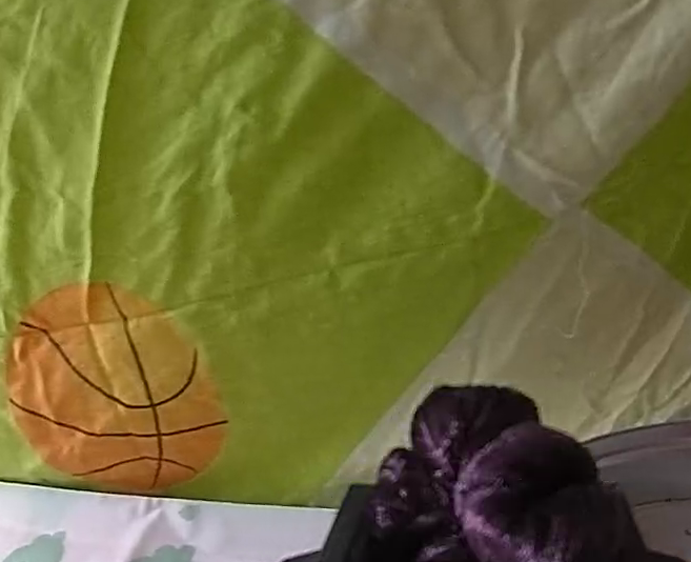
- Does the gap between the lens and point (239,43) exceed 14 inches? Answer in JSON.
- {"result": false}
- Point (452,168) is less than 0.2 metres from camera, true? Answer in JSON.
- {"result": false}
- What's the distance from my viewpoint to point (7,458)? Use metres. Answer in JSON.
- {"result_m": 0.386}
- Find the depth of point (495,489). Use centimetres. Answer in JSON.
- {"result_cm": 8.8}
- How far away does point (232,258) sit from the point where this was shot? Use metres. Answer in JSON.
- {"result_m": 0.302}
